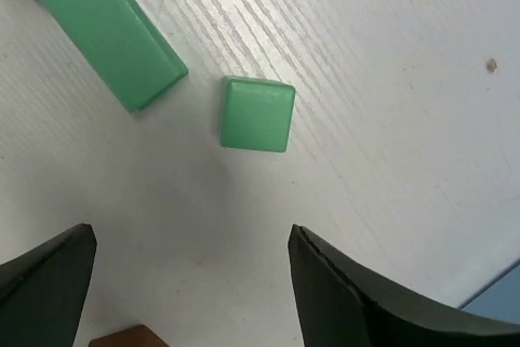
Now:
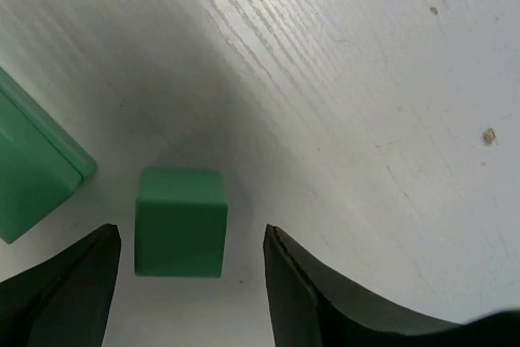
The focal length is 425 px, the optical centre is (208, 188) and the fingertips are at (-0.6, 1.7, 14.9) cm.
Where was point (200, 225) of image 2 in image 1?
[272, 113]
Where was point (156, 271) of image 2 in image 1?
[235, 145]
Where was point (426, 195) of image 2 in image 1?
[442, 113]
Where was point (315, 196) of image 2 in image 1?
[354, 109]
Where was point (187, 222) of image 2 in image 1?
[263, 105]
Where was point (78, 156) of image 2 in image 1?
[177, 60]
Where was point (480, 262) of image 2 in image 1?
[488, 177]
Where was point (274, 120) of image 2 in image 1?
[324, 43]
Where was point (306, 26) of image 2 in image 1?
out of view
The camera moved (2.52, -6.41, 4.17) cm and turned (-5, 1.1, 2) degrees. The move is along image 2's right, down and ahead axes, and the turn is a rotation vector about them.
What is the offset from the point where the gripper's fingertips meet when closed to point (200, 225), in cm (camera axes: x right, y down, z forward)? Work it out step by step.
Same point in image 1: (272, 113)
Lens distortion: small
Without the rotation = (272, 113) rotated by (5, -1.1, -2) degrees = (262, 72)
Parallax in y = 72 - 225 = -153 px
Pixels from centre = 72 - 188 = -116 px
Depth = (focal length * move down - pixels from centre * move ahead) / parallax = (425 * (-6.41) - (-116) * 4.17) / (-153) = (-2724.25 - (-483.72)) / (-153) = -2240.53 / (-153) = 14.6 cm
Right of the camera = (x - centre x) * depth / focal length = (200 - 208) * 14.6 / 425 = -0.3 cm
Down from the camera = (y - centre y) * depth / focal length = (225 - 188) * 14.6 / 425 = 1.3 cm
Offset = (right, down, depth) - fingertips = (-0.3, 1.3, 14.6) - (-0.6, 1.7, 14.9) = (0.3, -0.4, -0.3) cm
Would the fingertips close on that exact spot? yes
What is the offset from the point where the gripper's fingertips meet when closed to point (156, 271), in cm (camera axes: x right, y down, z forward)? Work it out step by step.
Same point in image 1: (235, 145)
Lens distortion: small
Without the rotation = (235, 145) rotated by (5, -1.1, -2) degrees = (225, 106)
Parallax in y = 106 - 271 = -165 px
Pixels from centre = 106 - 188 = -82 px
Depth = (focal length * move down - pixels from centre * move ahead) / parallax = (425 * (-6.41) - (-82) * 4.17) / (-165) = (-2724.25 - (-341.94)) / (-165) = -2382.31 / (-165) = 14.4 cm
Right of the camera = (x - centre x) * depth / focal length = (156 - 208) * 14.4 / 425 = -1.8 cm
Down from the camera = (y - centre y) * depth / focal length = (271 - 188) * 14.4 / 425 = 2.8 cm
Offset = (right, down, depth) - fingertips = (-1.8, 2.8, 14.4) - (-0.6, 1.7, 14.9) = (-1.2, 1.1, -0.5) cm
Would the fingertips close on that exact spot? yes
